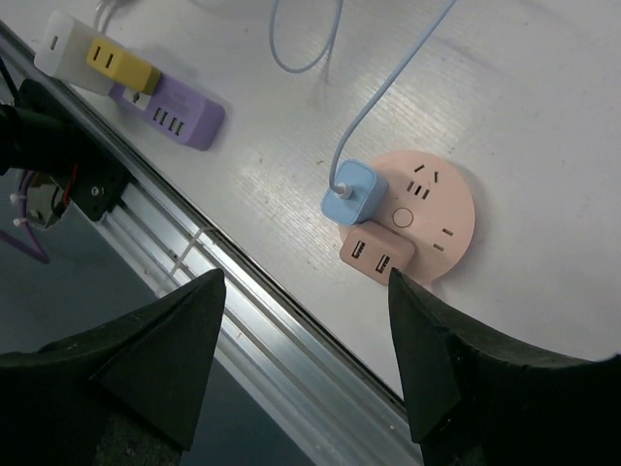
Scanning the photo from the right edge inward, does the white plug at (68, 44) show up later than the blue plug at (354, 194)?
yes

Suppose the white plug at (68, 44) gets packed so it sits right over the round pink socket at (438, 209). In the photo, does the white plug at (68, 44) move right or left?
right

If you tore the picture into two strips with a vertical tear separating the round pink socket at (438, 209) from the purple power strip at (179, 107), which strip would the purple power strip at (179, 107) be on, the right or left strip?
left

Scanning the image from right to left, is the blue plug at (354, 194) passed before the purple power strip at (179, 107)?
yes

